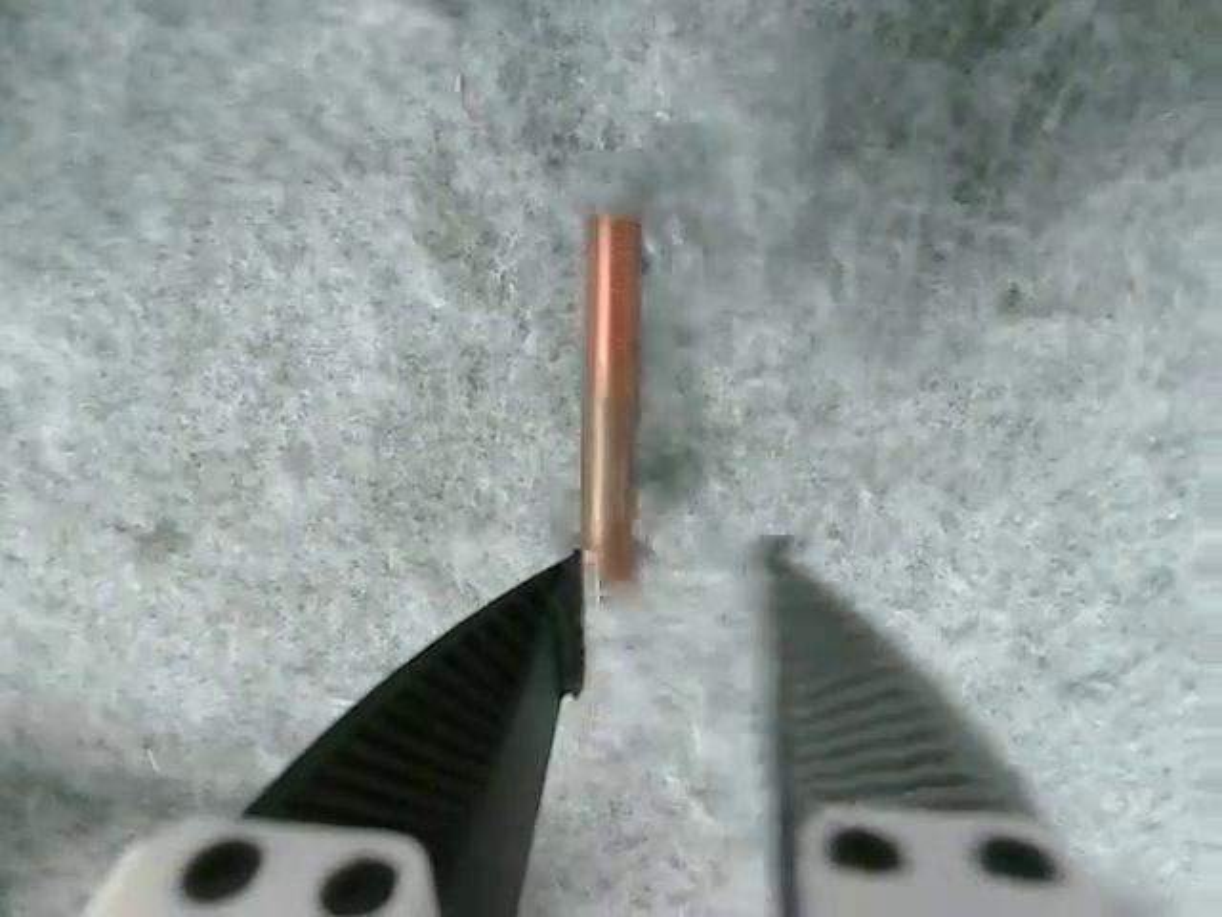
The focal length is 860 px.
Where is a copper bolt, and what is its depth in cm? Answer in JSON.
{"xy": [613, 281], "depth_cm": 15.6}
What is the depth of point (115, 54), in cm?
13.6
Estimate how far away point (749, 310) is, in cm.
16.2
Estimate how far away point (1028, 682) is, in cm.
21.5
